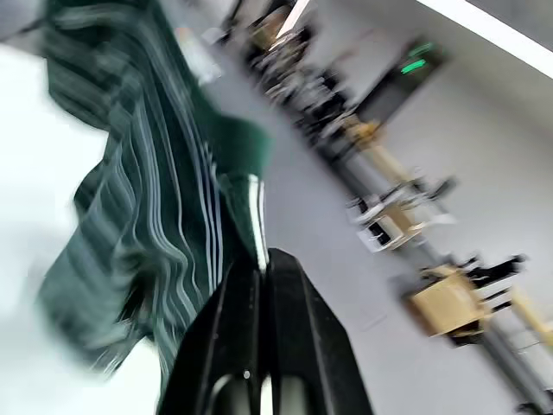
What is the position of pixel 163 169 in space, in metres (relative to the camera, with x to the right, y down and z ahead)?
(-0.051, -0.025, 0.120)

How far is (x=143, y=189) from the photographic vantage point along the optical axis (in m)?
0.135

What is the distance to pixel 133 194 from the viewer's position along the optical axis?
0.465ft

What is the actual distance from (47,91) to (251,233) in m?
0.221

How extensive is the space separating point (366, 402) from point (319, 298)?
0.94 inches

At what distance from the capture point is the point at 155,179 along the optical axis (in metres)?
0.125

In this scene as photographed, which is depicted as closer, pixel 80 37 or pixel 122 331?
pixel 80 37

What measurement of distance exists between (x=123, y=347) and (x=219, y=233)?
0.196 metres

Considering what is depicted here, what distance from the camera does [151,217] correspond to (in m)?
0.132

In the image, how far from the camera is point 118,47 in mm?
135

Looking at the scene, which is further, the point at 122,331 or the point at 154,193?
the point at 122,331

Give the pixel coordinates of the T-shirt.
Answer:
[163, 208]

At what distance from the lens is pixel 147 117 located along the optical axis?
12.2 centimetres

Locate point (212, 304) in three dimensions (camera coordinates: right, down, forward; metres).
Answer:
(-0.016, 0.020, 0.066)

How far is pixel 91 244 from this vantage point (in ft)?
0.607

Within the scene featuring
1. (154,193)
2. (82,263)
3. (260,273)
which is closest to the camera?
(260,273)

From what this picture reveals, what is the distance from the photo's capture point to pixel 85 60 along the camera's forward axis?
155mm

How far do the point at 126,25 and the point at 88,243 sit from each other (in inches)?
5.50
